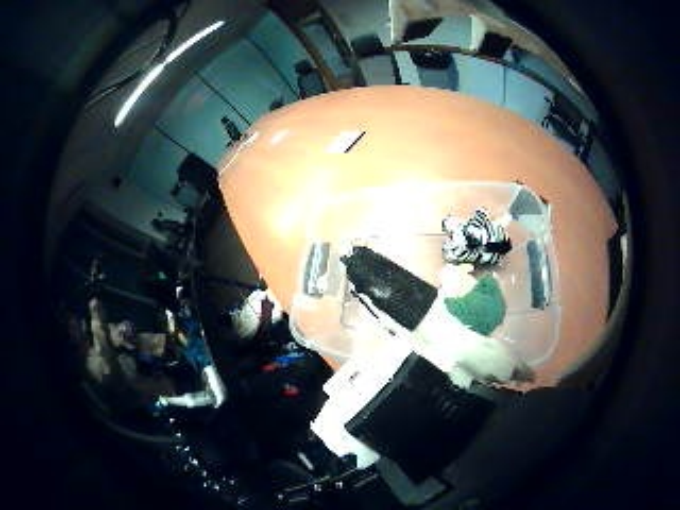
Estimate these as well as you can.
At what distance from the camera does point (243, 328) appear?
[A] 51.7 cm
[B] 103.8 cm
B
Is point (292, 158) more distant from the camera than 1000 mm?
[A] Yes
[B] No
B
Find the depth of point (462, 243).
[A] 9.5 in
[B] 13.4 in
A
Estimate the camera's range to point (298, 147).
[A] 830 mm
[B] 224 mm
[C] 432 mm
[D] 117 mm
A
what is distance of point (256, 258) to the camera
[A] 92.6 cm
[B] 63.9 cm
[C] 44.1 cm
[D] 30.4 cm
B
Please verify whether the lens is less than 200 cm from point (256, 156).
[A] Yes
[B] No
A
